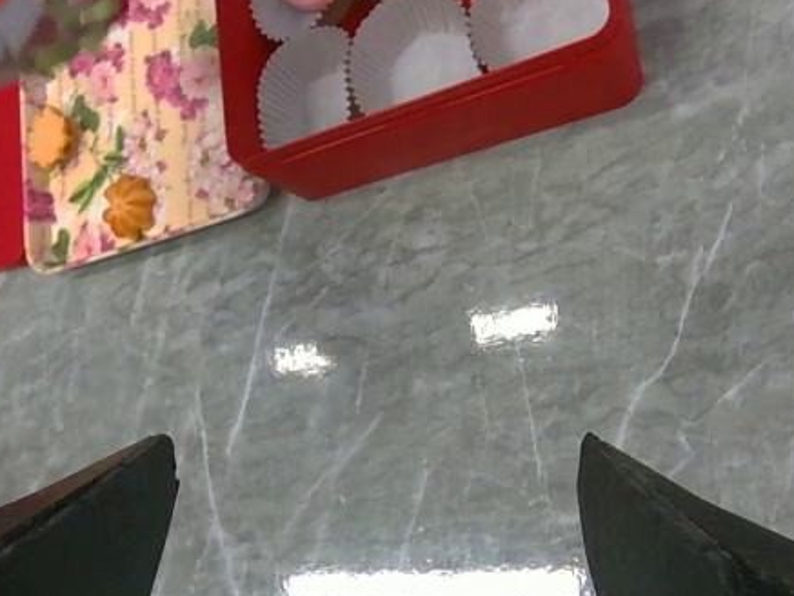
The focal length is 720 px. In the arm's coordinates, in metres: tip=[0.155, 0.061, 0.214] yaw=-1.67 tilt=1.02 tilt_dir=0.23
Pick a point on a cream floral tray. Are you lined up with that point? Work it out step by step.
Cream floral tray: pixel (148, 175)
Spot straight below the gripper: (599, 431)
Offset right in the picture ≈ -0.291 m
Offset up in the picture ≈ 0.165 m
Picture right, in the arm's axes = (cos(yaw), sin(yaw)) = (cos(-1.67), sin(-1.67)) = (-0.099, -0.995)
Picture up, in the arm's axes = (-sin(yaw), cos(yaw)) = (0.995, -0.099)
Move = offset right * picture right + offset up * picture up = -0.291 * (-0.099, -0.995) + 0.165 * (0.995, -0.099) = (0.193, 0.273) m
New position = tip + move = (0.155, 0.061) + (0.193, 0.273) = (0.348, 0.334) m
Length of the move = sqrt(0.193^2 + 0.273^2) = 0.334 m
Lined up (within 0.02 m)? 0.334 >= 0.02, so no
